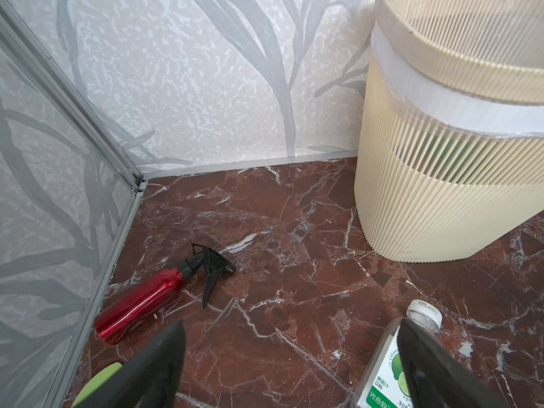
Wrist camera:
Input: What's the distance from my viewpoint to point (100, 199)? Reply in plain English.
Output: Point (100, 199) lies at roughly 0.516 m from the camera.
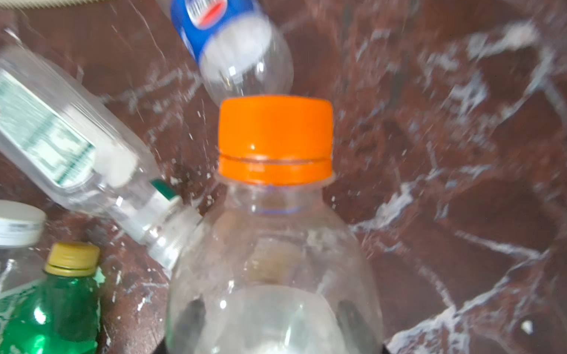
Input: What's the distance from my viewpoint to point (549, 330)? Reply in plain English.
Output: Point (549, 330) lies at roughly 0.188 m from the camera.
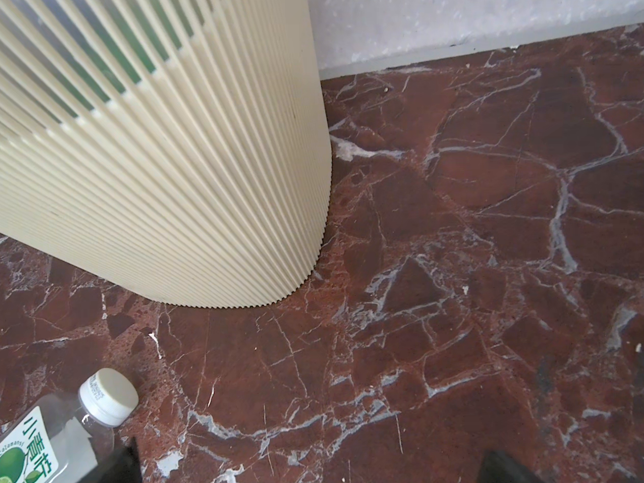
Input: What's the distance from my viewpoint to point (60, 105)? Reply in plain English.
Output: Point (60, 105) lies at roughly 0.105 m from the camera.
